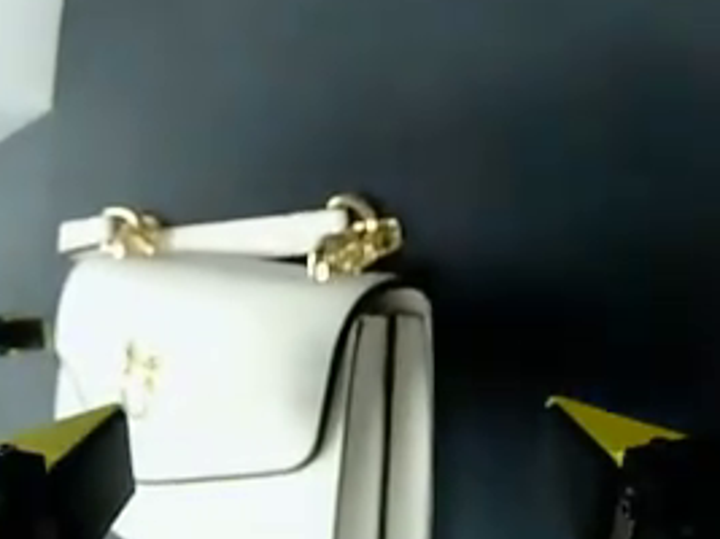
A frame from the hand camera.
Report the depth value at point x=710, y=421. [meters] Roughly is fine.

0.14 meters or so.

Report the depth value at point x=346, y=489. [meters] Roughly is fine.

0.17 meters or so.

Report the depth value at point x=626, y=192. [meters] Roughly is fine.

0.16 meters or so.

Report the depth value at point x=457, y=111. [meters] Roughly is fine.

0.19 meters or so.

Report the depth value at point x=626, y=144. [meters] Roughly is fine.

0.15 meters or so.

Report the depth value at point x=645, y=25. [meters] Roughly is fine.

0.15 meters or so.

